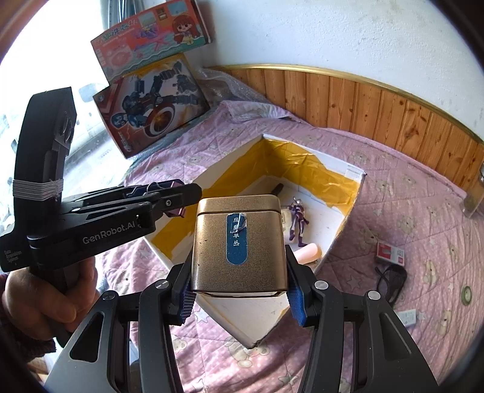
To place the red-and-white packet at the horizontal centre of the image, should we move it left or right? Left
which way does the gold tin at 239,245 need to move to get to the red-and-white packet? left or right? Right
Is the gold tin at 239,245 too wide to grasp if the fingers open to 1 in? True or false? True
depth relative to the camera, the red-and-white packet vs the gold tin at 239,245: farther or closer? Farther
